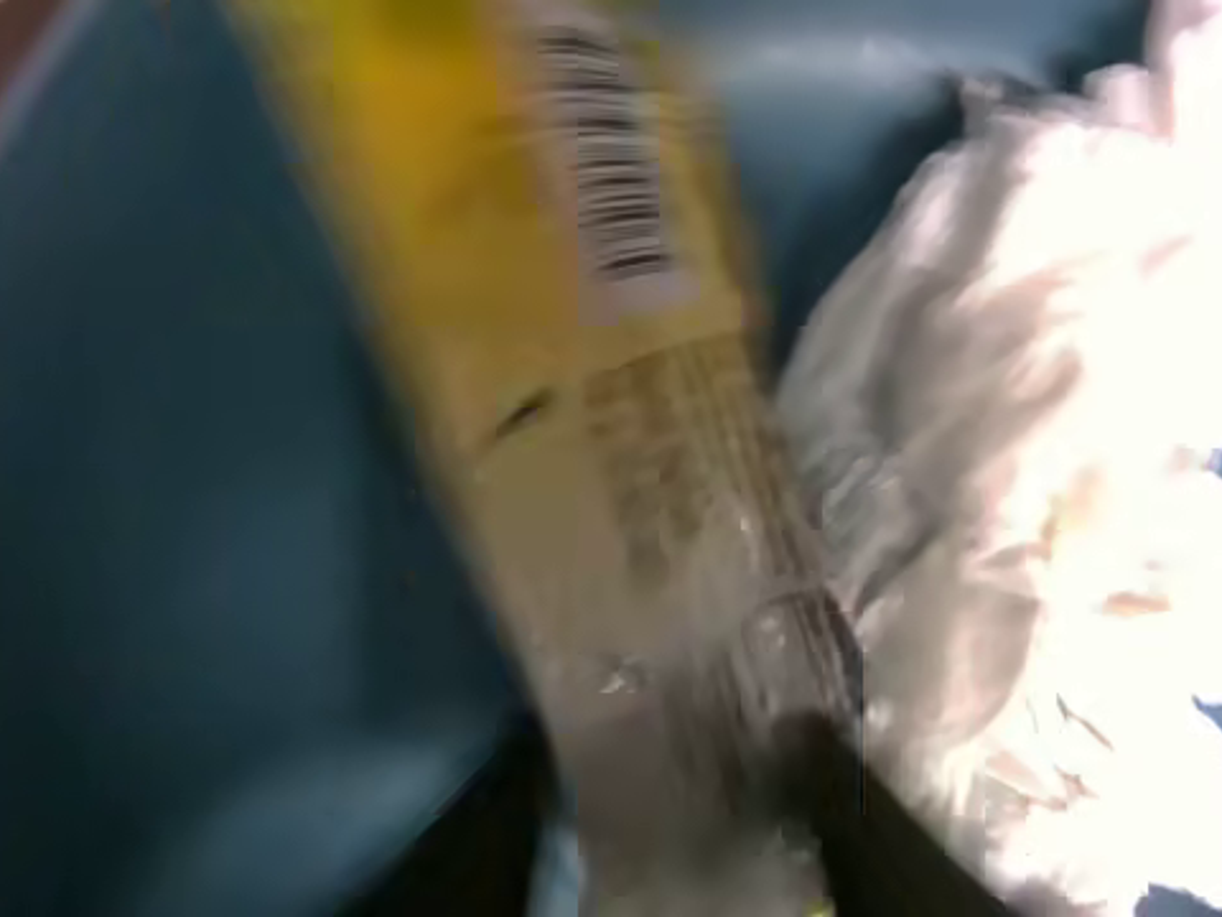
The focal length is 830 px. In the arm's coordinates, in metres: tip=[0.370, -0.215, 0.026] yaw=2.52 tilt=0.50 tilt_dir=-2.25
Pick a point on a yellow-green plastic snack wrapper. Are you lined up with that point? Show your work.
Yellow-green plastic snack wrapper: at (612, 383)
Spot straight below the gripper: (657, 752)
Gap right in the picture ≈ -0.006 m
Gap up in the picture ≈ 0.040 m
Picture right, in the arm's axes = (cos(yaw), sin(yaw)) = (cos(2.52), sin(2.52)) = (-0.813, 0.582)
Picture up, in the arm's axes = (-sin(yaw), cos(yaw)) = (-0.582, -0.813)
Move = gap right × picture right + gap up × picture up = -0.006 × (-0.813, 0.582) + 0.040 × (-0.582, -0.813) = (-0.018, -0.036) m
Target = tip + move = (0.370, -0.215) + (-0.018, -0.036) = (0.352, -0.251) m
Length of the move = √((-0.018)² + (-0.036)²) = 0.040 m
Lined up (within 0.02 m)? 0.040 ≥ 0.02, so no
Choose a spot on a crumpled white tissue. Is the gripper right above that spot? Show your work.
Crumpled white tissue: at (1067, 459)
Spot straight below the gripper: (657, 752)
Gap right in the picture ≈ 0.052 m
Gap up in the picture ≈ 0.036 m
Picture right, in the arm's axes = (cos(yaw), sin(yaw)) = (cos(2.52), sin(2.52)) = (-0.813, 0.582)
Picture up, in the arm's axes = (-sin(yaw), cos(yaw)) = (-0.582, -0.813)
Move = gap right × picture right + gap up × picture up = 0.052 × (-0.813, 0.582) + 0.036 × (-0.582, -0.813) = (-0.063, 0.001) m
Target = tip + move = (0.370, -0.215) + (-0.063, 0.001) = (0.307, -0.214) m
Length of the move = √((-0.063)² + 0.001²) = 0.063 m
Lined up (within 0.02 m)? 0.063 ≥ 0.02, so no
